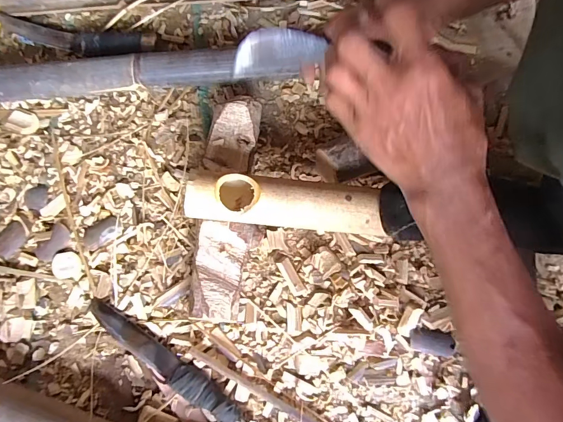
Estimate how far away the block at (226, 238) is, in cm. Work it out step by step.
Endpoints: (240, 98), (220, 323)
Physical size ≈ 33.4 cm
Apparent size = √((240 − 220)² + (323 − 98)²) = 226 px
Focal length ≈ 370 px
Distance from the camera = focal length × physical size ÷ apparent size = 370 × 33.4 ÷ 226 = 54.7 cm
